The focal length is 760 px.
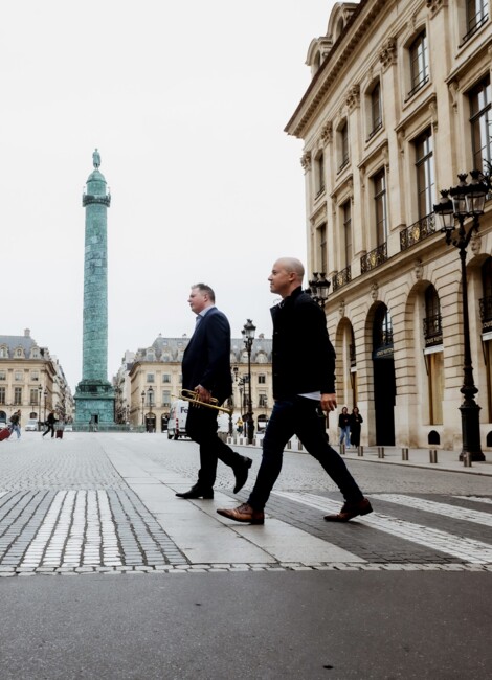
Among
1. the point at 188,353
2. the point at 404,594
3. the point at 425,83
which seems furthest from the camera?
the point at 425,83

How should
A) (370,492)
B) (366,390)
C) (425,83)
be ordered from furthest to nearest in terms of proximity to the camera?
(366,390)
(425,83)
(370,492)

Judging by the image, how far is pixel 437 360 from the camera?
26297 mm

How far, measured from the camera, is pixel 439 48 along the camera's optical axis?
2561 centimetres

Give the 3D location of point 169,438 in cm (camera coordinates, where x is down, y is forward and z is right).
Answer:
(638, 4888, -496)

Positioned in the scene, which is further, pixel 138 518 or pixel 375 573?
pixel 138 518

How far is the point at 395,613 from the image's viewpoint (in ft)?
11.1

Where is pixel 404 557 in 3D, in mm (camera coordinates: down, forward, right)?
(1356, 4734, 990)

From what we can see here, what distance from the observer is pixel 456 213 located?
56.2ft

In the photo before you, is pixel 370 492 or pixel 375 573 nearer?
pixel 375 573

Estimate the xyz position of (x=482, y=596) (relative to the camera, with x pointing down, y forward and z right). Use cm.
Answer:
(126, 373, 116)

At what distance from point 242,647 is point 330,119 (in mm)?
35944

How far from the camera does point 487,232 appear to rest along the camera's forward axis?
22.1 m

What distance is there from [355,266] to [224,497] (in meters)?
25.4

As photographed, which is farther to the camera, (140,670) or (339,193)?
(339,193)

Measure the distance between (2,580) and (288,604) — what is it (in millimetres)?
1577

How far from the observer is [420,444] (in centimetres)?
2689

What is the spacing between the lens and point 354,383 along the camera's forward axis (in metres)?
34.3

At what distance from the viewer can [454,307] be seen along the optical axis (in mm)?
24047

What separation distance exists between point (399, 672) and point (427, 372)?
2493cm

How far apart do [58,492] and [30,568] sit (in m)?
5.07

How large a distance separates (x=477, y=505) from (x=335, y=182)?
1161 inches

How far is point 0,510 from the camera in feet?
23.6
